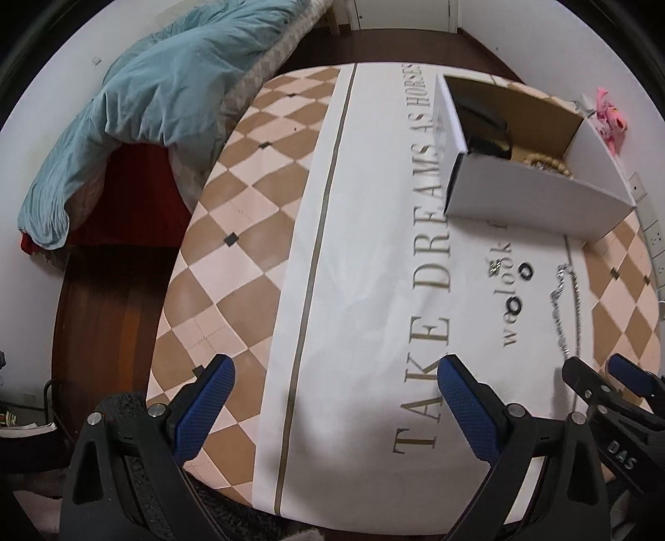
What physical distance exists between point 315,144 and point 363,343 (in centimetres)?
19.9

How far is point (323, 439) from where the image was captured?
0.486 ft

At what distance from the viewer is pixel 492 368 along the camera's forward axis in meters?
0.14

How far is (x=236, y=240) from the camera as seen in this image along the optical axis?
0.21m

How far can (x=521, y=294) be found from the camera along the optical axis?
0.504ft

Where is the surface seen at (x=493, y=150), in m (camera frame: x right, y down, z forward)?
(0.147, -0.122, 0.178)

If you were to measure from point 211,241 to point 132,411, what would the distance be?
0.628ft

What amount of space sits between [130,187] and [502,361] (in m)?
0.62

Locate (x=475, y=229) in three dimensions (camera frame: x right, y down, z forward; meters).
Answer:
(0.112, -0.042, 0.176)

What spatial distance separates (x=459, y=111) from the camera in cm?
16.0

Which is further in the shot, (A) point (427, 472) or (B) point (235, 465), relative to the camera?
(B) point (235, 465)

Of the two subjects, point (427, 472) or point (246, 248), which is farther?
point (246, 248)

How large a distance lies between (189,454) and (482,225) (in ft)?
0.75

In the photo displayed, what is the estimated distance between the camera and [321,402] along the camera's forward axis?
0.16m

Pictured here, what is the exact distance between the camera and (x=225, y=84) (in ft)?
0.96

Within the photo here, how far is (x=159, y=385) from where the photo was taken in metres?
0.18

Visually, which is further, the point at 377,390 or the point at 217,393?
the point at 377,390

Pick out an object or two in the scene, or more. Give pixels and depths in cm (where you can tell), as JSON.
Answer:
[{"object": "chain", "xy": [565, 316]}, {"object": "box", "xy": [536, 196], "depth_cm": 13.0}]
